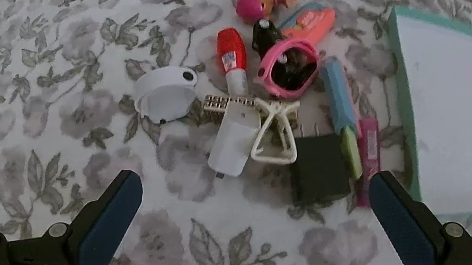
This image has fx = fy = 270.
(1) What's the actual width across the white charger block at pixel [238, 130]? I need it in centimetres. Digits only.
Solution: 2.6
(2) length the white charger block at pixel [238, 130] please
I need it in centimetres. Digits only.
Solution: 5.5
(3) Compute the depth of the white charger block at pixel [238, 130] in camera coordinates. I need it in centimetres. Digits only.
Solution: 18.0
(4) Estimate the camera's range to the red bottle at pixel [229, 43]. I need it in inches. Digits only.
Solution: 10.1
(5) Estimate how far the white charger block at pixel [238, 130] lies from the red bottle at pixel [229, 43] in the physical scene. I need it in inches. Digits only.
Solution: 4.2
